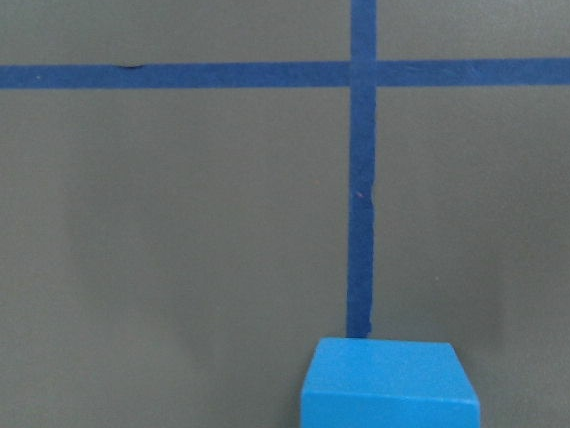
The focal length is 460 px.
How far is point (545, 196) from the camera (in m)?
0.17
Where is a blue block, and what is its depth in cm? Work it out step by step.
Location: (363, 383)
Endpoints: (304, 383), (469, 383)
Span in the image = 469 - 304 = 165 px
Real span: about 5.0 cm
Depth = focal length * real span / span in the image = 460 * 5.0 / 165 = 13.9 cm
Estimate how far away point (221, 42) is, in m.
0.19
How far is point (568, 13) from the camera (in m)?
0.17
